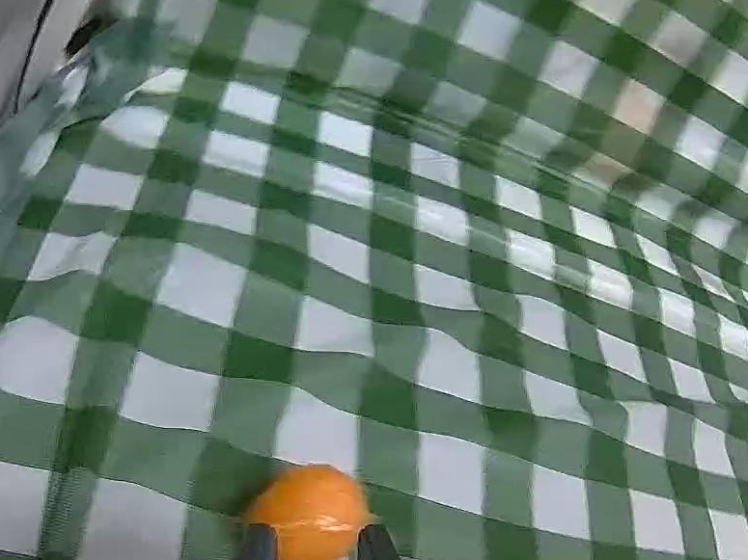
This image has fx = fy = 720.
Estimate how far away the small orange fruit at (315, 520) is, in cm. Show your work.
True size: about 3.5 cm
Edges: (280, 474), (343, 555)
Size in the image = sqrt((343 - 280)^2 + (555 - 474)^2) = 103 px
Distance = focal length * true size / size in the image = 720 * 3.5 / 103 = 24.5 cm
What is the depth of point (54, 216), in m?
0.304
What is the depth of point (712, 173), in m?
0.475
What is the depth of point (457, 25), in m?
0.413
